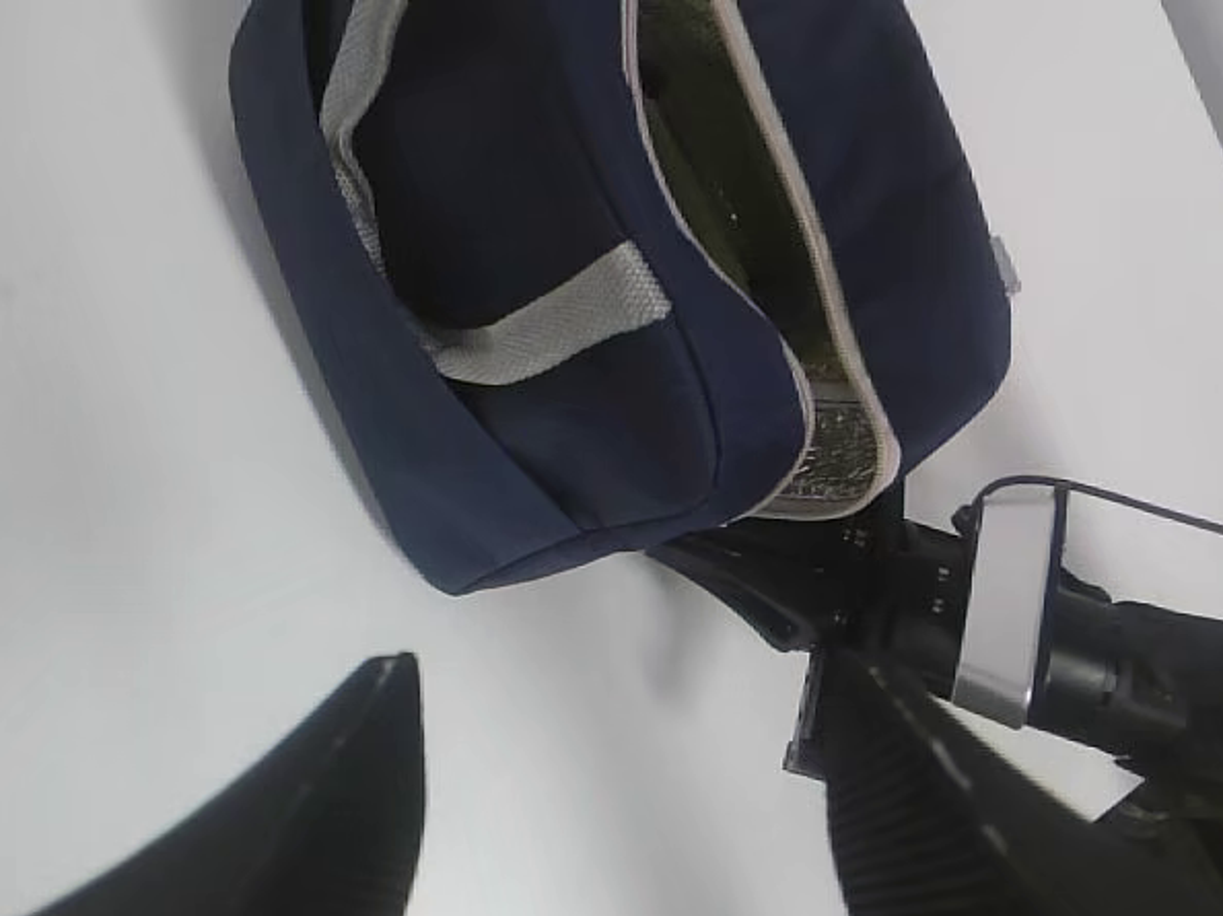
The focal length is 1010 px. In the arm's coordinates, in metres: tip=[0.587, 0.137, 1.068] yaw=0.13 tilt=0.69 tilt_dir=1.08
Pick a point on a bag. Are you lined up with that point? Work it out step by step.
Bag: pixel (641, 268)
Where the gripper would land if lowered straight down: (254, 675)
Error right in the image ≈ 0.053 m
Error up in the image ≈ 0.101 m
Image right, in the arm's axes = (cos(yaw), sin(yaw)) = (cos(0.13), sin(0.13)) = (0.992, 0.130)
Image up, in the arm's axes = (-sin(yaw), cos(yaw)) = (-0.130, 0.992)
Move = error right × image right + error up × image up = 0.053 × (0.992, 0.130) + 0.101 × (-0.130, 0.992) = (0.039, 0.107) m
Goal = tip + move = (0.587, 0.137) + (0.039, 0.107) = (0.626, 0.244) m
Distance to move = √(0.039² + 0.107²) = 0.114 m
Lined up (within 0.02 m)? 0.114 ≥ 0.02, so no
